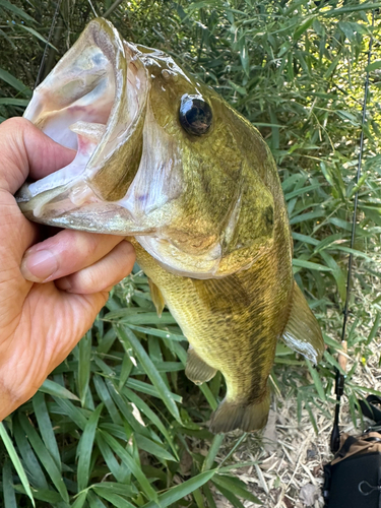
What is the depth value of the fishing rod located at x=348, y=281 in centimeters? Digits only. 112.9
